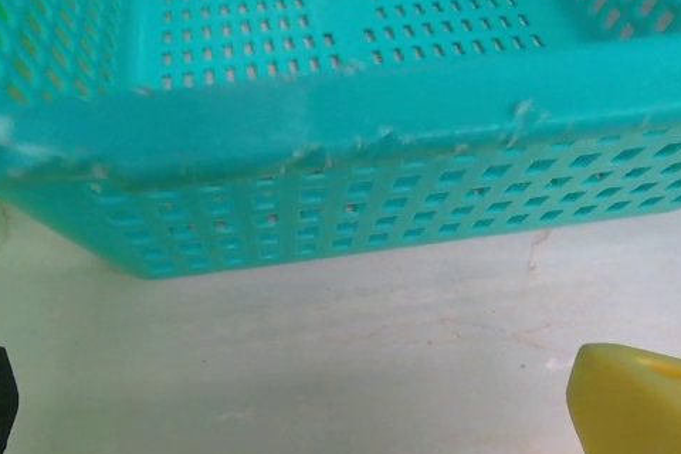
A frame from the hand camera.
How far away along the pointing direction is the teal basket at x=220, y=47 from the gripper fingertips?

Roughly 0.175 m.

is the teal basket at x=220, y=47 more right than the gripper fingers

no

